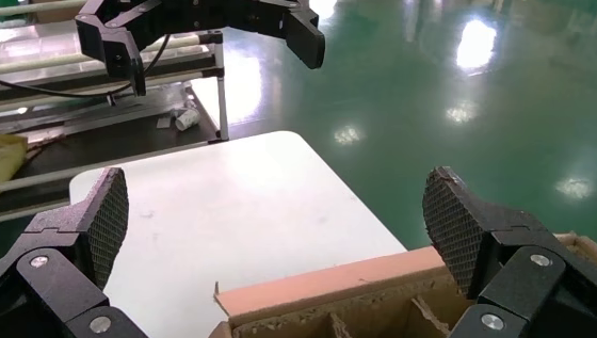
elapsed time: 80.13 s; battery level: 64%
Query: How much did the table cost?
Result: The photo doesn't show what the table cost, so I can't tell.
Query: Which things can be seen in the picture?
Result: There are black gripper parts, a white tabletop, an open cardboard box with dividers, a rack with rails, a black cord and a shiny green floor.
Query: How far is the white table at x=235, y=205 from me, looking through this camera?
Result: 96.8 centimetres
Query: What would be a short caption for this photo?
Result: Robot gripper at a work area
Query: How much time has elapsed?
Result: The elapsed time is 80.13 s.
